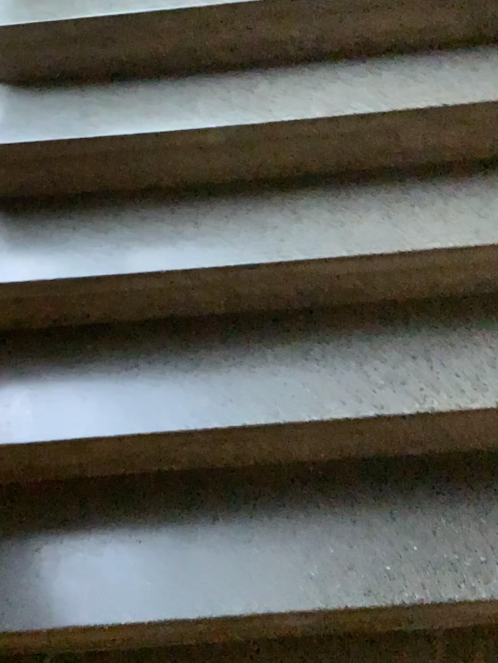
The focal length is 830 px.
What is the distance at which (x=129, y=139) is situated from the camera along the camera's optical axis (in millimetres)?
1868

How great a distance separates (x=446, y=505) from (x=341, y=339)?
15.4 inches

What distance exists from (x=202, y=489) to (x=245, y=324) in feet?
1.22

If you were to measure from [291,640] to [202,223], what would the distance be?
876mm

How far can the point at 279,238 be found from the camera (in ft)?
5.67

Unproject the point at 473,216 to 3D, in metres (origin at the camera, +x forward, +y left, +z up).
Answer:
(1.71, -0.46, 0.24)

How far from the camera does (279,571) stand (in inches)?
58.5

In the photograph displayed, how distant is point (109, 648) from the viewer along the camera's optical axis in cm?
152

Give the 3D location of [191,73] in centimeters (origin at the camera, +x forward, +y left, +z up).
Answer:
(207, 14, 65)

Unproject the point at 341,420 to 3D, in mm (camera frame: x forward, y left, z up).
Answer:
(1578, -177, -170)

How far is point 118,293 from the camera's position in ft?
5.88

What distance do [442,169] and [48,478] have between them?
1.10 metres

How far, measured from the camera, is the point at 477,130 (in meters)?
1.83

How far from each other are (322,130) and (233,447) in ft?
2.45

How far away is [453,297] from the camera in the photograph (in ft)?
5.80

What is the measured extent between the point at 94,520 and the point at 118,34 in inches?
46.0

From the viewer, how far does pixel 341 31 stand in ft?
6.51

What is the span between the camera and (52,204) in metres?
1.98
